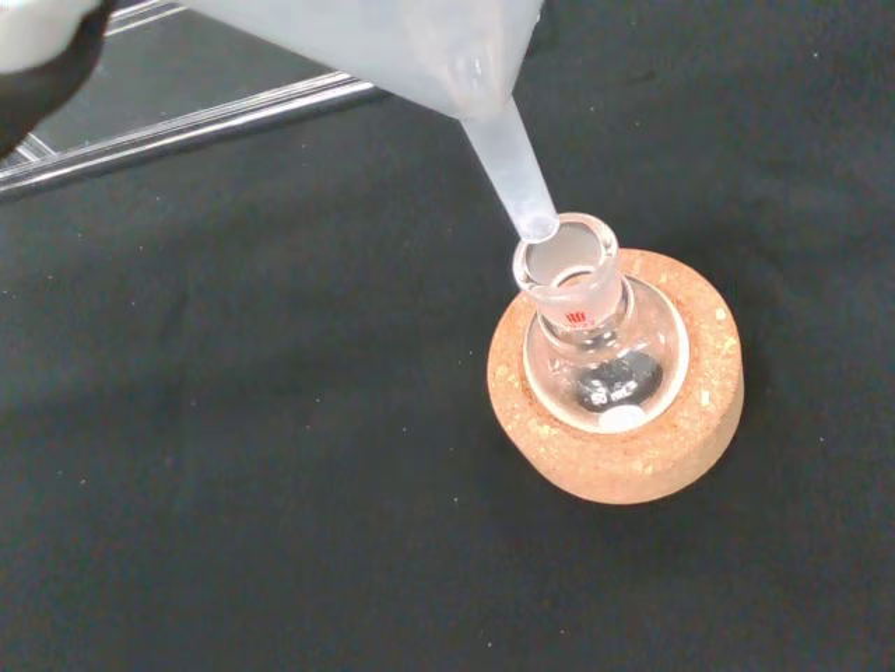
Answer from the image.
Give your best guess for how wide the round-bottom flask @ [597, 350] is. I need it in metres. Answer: Around 0.046 metres, I'd say.
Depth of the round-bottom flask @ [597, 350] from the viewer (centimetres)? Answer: About 24.0 centimetres from the camera.
